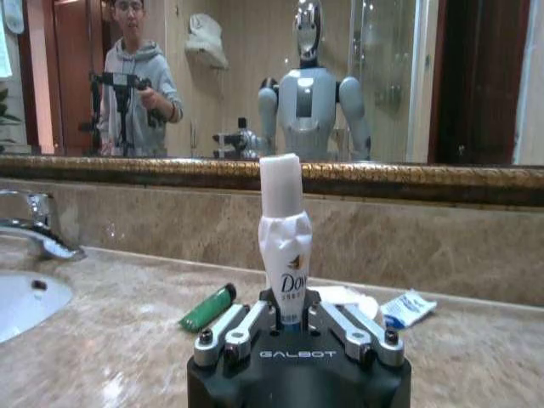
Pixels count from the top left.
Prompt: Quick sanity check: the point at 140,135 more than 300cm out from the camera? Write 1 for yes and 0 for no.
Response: 0

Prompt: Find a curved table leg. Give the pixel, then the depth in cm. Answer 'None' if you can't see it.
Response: None

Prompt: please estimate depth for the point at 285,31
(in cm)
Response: 239cm

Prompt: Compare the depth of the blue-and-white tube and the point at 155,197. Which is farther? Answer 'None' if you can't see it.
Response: The point at 155,197

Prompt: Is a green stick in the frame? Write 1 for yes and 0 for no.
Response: 1

